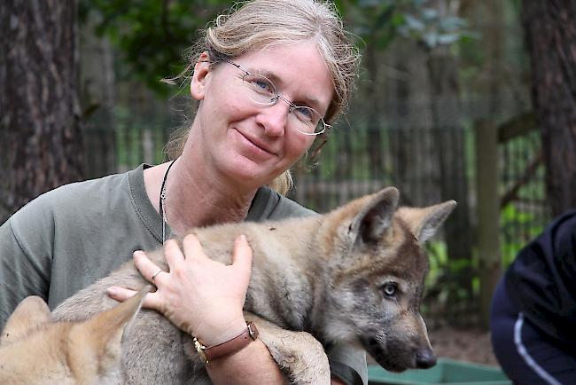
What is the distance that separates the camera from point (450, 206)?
158 inches

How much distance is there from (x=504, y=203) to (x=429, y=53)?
3.49 metres

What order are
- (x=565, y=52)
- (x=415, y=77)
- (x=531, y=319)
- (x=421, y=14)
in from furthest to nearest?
(x=415, y=77)
(x=421, y=14)
(x=565, y=52)
(x=531, y=319)

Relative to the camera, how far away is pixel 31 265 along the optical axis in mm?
3566

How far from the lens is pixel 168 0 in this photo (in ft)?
28.9

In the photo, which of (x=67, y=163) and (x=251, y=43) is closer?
(x=251, y=43)

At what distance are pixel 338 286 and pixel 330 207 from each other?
24.6 feet

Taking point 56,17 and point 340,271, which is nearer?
point 340,271

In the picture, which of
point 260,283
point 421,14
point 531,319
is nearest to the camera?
point 260,283

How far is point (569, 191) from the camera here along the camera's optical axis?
309 inches

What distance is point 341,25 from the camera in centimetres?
403

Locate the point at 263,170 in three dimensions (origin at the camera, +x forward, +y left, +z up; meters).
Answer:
(3.61, 0.10, 0.09)

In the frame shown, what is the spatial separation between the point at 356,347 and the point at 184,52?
8.97 ft

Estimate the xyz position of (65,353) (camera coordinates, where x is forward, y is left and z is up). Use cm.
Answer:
(283, 74, -53)

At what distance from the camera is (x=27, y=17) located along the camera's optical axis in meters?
5.94

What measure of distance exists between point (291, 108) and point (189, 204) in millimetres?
648

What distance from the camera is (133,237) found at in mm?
3697

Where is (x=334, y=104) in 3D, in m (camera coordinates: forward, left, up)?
(3.98, -0.22, 0.41)

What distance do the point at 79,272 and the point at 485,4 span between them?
2755 centimetres

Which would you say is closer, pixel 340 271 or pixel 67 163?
pixel 340 271

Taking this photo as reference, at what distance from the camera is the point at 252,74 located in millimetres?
3594

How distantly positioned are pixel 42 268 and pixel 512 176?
30.5 feet

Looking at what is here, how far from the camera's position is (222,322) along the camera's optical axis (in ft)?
10.4
